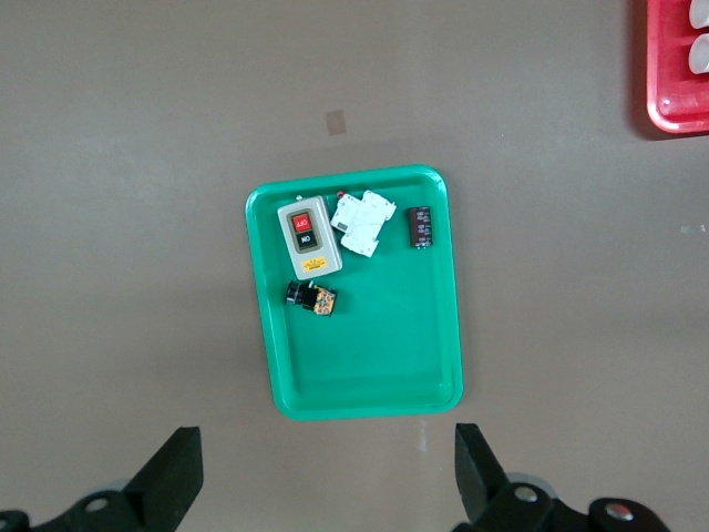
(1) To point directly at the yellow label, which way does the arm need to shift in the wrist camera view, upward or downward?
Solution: Up
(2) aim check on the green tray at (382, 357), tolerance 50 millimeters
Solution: No
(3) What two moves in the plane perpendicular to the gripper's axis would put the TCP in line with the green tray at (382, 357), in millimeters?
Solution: Right: 44 millimeters; down: 99 millimeters
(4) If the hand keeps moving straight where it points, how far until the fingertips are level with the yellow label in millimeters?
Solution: 386 millimeters
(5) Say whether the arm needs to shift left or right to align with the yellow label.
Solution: Left
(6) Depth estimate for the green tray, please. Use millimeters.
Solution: 607 millimeters
